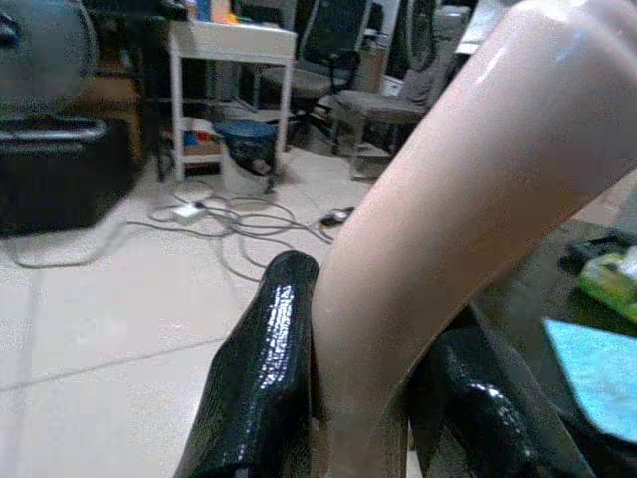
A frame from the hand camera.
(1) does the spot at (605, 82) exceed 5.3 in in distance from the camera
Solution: No
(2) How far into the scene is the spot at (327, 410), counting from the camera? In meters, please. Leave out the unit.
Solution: 0.070
